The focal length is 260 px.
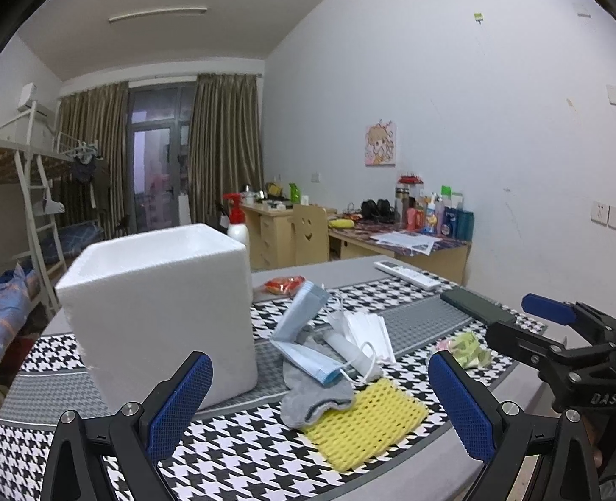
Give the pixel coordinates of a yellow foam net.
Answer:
(366, 423)

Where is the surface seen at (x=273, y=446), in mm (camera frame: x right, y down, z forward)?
(-34, 176, 187)

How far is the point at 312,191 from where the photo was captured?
2.54 meters

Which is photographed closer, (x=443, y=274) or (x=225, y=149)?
(x=443, y=274)

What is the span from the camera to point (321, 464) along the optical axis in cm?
16.8

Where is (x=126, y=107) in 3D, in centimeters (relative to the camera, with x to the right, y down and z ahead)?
(-262.8, -214.5, 266.8)

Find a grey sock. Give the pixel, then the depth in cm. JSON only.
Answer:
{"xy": [313, 389], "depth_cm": 25.1}

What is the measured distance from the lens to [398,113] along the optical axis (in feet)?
4.69

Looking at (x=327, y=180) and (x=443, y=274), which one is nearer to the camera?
(x=443, y=274)

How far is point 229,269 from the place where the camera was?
213 mm

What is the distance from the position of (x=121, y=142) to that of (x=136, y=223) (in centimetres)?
124.9

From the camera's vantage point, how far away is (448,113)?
1.12 meters

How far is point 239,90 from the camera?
132.82 inches

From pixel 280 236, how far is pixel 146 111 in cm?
317.3

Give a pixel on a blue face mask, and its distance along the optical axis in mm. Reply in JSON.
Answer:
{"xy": [307, 351], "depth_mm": 298}

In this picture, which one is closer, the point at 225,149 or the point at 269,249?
the point at 269,249

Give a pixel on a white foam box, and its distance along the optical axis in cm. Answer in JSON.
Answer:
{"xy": [161, 317], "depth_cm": 18.3}

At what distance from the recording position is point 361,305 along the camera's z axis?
1.550ft

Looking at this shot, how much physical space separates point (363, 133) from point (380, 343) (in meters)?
1.77

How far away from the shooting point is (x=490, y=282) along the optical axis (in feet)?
3.41

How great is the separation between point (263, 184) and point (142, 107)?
2.38 m
